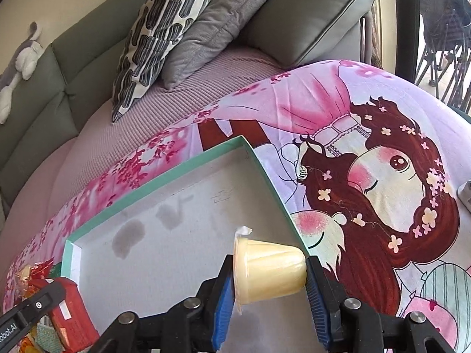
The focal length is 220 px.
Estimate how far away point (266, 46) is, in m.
0.394
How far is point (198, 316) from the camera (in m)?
0.071
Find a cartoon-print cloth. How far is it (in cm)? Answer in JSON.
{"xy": [367, 161], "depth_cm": 19.7}
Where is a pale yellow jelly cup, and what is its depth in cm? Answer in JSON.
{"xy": [266, 269], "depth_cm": 9.9}
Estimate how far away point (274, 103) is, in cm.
28.6
